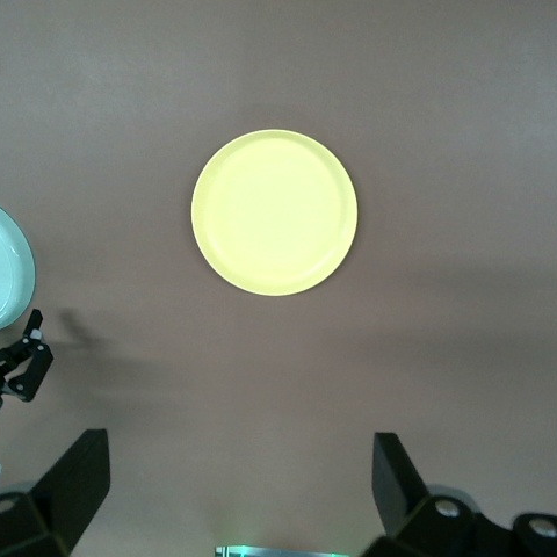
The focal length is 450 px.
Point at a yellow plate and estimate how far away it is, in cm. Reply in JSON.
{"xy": [274, 214], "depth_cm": 51.6}
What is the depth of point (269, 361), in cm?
56.4
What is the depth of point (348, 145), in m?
0.497
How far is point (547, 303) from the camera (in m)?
0.528
